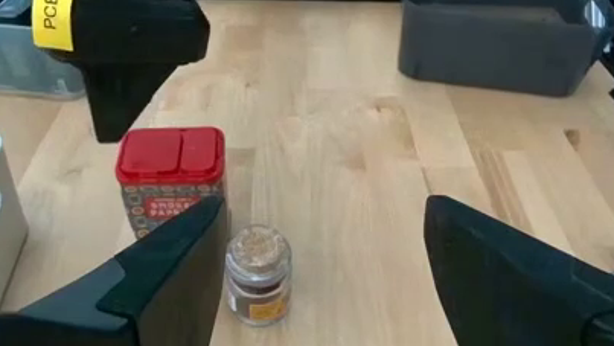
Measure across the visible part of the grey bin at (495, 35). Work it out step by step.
Actual size ≈ 18.8 cm
Edge pixels: (403, 18), (611, 36)
Apparent size = √((611 − 403)² + (36 − 18)²) = 209 px
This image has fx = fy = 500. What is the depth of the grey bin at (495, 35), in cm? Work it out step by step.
Depth = focal length × actual size ÷ apparent size = 500 × 18.8 ÷ 209 = 45.0 cm
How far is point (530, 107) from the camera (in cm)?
47.6
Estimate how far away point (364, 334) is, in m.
0.30
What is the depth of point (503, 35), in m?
0.46
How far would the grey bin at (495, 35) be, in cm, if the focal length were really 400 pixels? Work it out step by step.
Depth = focal length × actual size ÷ apparent size = 400 × 18.8 ÷ 209 = 36.0 cm
